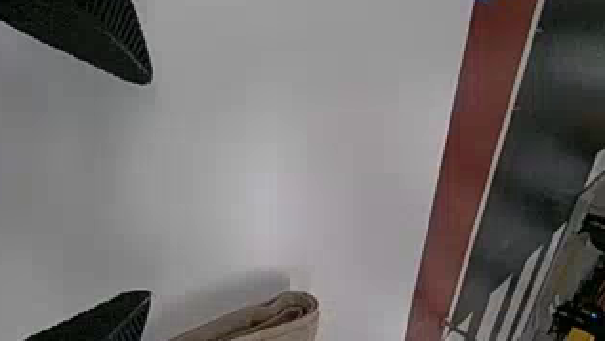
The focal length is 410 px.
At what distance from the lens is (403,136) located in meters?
0.402

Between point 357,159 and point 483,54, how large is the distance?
215.4 cm

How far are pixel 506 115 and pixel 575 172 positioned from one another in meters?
2.893

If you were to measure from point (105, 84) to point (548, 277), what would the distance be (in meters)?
6.977

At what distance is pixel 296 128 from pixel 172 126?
3.77 inches

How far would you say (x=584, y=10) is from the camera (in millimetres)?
3054

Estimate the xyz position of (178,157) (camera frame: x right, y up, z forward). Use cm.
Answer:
(-7.3, 0.8, 24.7)

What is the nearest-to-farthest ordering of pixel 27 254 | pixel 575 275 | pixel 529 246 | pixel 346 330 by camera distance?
pixel 27 254
pixel 346 330
pixel 529 246
pixel 575 275

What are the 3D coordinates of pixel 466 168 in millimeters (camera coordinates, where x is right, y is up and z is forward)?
(1042, 11, 2589)

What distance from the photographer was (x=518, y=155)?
125.43 inches

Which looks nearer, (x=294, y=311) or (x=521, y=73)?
(x=294, y=311)

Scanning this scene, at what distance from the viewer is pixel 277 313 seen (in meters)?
0.335

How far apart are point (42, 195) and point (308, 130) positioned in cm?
17.5

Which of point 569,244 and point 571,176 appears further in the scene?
point 569,244

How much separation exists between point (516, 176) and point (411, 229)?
3257 mm

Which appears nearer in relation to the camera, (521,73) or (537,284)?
(521,73)

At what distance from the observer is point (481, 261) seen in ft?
11.314

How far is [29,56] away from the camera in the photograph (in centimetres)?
18.1

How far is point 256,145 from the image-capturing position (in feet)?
0.930

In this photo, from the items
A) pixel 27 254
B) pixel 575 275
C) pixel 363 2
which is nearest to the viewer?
pixel 27 254

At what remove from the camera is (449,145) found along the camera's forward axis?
2.310 meters

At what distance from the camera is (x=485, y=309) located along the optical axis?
405.1 cm

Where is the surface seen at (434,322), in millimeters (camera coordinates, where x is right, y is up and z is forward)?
(1037, -1202, 3167)
